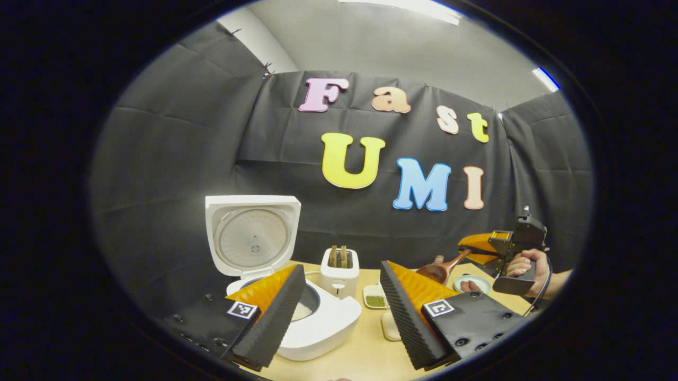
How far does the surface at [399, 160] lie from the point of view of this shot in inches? 36.5
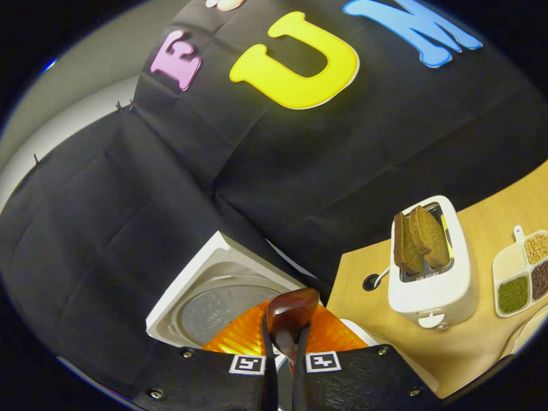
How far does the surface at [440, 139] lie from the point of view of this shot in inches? 13.7
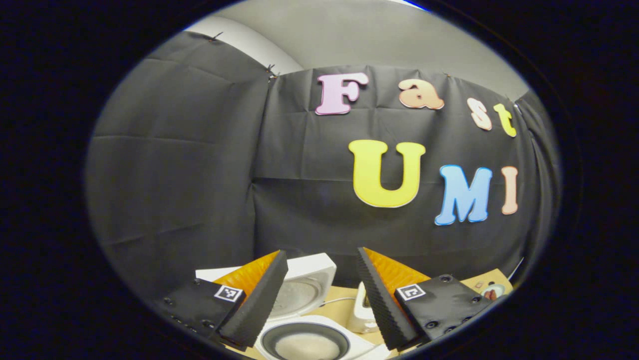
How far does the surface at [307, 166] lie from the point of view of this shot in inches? 31.0
